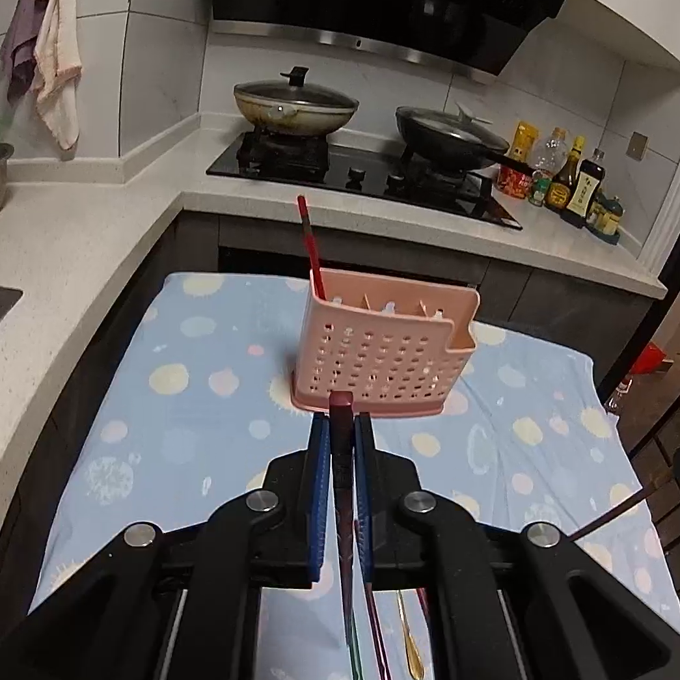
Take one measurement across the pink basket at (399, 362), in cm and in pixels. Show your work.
Real span ≈ 15.5 cm
Opposite edges: (377, 415), (395, 278)
Apparent span = √((395 - 377)² + (415 - 278)²) = 138 px
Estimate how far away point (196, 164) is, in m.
0.841
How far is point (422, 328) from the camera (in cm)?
37.2
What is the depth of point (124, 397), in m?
0.383
